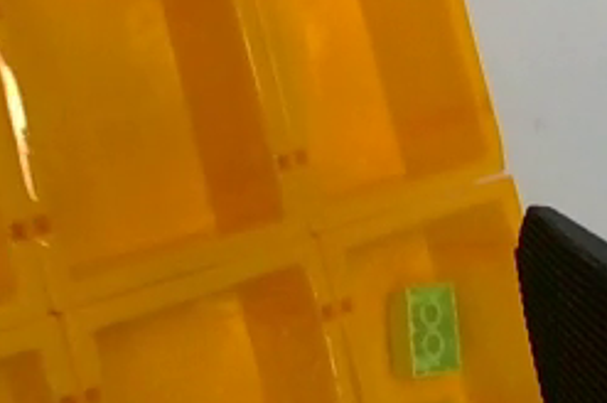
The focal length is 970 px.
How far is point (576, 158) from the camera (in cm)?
61.4
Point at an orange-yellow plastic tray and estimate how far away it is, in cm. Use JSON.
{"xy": [202, 109], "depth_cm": 48.2}
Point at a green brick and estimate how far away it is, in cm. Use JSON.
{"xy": [426, 347], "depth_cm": 51.6}
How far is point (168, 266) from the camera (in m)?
0.400
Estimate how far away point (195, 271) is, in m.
0.405
